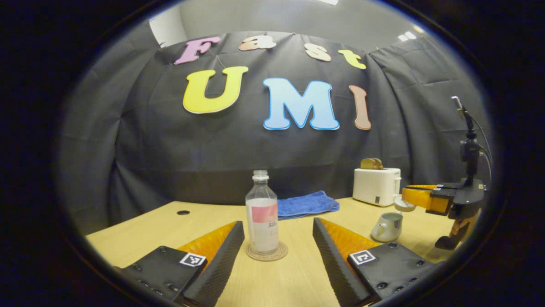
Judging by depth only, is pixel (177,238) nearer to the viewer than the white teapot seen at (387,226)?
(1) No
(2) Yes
(1) No
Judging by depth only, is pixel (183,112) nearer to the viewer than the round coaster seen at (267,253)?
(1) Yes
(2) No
(2) No
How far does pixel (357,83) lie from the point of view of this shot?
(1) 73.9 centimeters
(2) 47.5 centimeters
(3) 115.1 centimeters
(1) 73.9 centimeters
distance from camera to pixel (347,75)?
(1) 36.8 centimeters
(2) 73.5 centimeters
(2) 73.5 centimeters
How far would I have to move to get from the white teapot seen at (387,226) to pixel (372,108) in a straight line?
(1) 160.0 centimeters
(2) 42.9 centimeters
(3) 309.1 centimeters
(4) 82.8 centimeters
(4) 82.8 centimeters
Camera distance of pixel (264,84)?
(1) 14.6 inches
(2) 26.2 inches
(2) 26.2 inches
